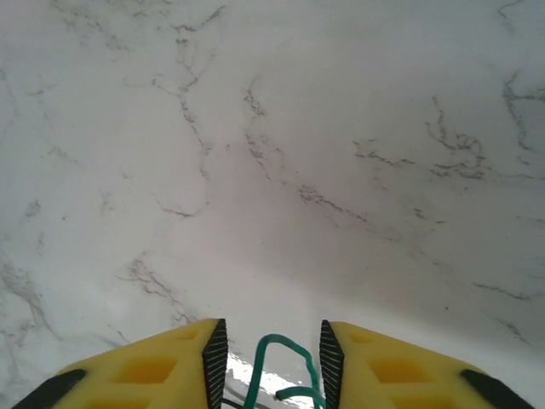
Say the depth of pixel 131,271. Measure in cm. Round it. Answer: 17 cm
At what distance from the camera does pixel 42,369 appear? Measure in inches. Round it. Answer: 8 in
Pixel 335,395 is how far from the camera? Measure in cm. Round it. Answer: 7 cm
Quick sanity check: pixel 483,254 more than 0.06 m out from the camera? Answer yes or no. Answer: yes
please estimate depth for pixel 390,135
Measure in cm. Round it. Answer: 13 cm
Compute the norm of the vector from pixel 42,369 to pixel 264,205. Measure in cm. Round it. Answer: 16 cm
